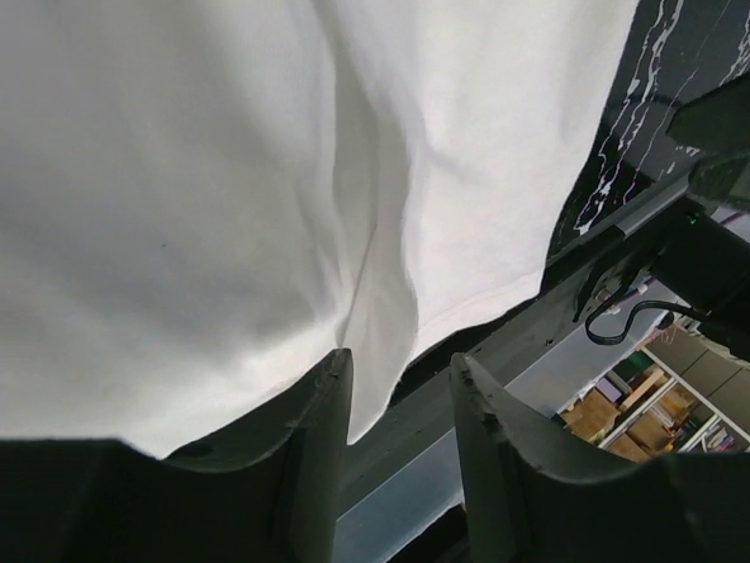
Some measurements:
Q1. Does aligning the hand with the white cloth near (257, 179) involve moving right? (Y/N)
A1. N

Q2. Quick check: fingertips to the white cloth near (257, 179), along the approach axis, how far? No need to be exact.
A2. 1 centimeter

